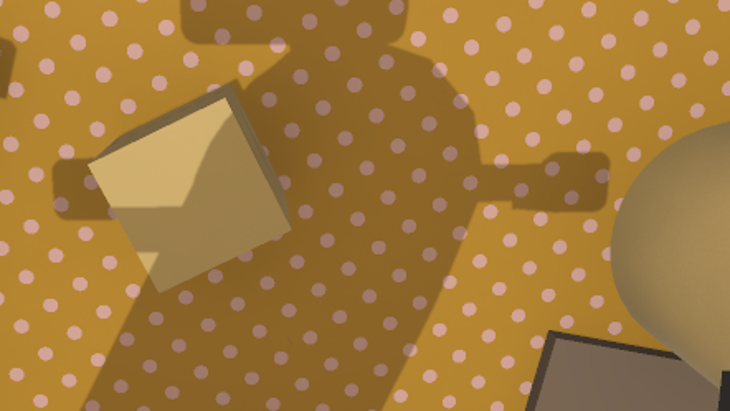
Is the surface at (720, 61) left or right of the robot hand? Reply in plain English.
With respect to the fingers, the surface at (720, 61) is located on the right.
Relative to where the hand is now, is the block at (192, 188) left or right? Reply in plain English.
To reach the block at (192, 188), the hand has to go left.
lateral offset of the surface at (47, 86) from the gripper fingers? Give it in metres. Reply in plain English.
The lateral offset of the surface at (47, 86) from the gripper fingertips is 0.073 m to the left.
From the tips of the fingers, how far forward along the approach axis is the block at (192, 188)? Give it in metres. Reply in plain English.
Looking down the gripper's axis, the fingertips are behind the block at (192, 188) by 0.060 m.
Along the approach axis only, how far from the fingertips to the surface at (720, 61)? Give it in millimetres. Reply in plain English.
Counting only the direction the gripper points, the surface at (720, 61) is ahead of the jaw tips by 99 mm.
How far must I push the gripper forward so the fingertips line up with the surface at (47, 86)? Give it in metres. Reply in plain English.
The surface at (47, 86) lies ahead of the gripper tips, along the gripper axis, by 0.093 m.
